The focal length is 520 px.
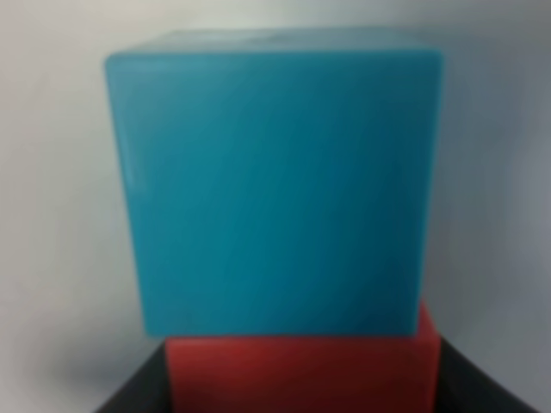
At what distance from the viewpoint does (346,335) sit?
94mm

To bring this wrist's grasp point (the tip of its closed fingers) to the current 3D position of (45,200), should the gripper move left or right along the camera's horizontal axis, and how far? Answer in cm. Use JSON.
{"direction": "left", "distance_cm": 6.2}

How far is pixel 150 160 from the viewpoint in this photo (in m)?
0.083

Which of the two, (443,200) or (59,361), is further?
(59,361)

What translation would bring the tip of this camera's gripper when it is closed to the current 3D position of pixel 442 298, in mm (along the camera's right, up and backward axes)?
(42, 5, -20)

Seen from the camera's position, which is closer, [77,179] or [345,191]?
[345,191]

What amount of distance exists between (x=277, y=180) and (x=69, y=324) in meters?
0.097

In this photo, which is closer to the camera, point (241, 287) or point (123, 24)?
point (241, 287)

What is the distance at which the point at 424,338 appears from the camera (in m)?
0.096

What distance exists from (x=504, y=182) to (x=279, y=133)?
0.073m

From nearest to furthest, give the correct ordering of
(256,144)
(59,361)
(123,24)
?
(256,144), (123,24), (59,361)

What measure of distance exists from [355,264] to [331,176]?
0.054 ft

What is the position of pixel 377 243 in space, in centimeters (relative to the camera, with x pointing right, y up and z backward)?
(1.7, -0.6, -8.7)

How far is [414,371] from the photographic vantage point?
9.7 cm

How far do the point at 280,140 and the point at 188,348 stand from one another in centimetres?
4.3

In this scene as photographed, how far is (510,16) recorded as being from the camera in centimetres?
11.4

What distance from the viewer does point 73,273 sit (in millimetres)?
143

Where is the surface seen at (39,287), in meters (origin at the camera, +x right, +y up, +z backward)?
(-0.065, -0.022, -0.145)

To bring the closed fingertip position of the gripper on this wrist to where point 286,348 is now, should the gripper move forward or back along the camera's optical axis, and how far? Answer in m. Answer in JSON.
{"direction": "back", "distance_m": 0.025}

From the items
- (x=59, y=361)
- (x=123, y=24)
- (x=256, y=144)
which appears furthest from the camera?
(x=59, y=361)

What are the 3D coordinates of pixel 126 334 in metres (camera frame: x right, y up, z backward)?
(-0.030, -0.026, -0.107)

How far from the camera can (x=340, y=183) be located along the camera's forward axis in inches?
3.23

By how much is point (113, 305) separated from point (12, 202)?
38mm

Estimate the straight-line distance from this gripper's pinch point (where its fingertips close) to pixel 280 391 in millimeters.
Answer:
22

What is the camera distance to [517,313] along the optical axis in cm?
14.1

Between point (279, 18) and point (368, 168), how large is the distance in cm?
5.3

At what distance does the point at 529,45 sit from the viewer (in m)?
0.116
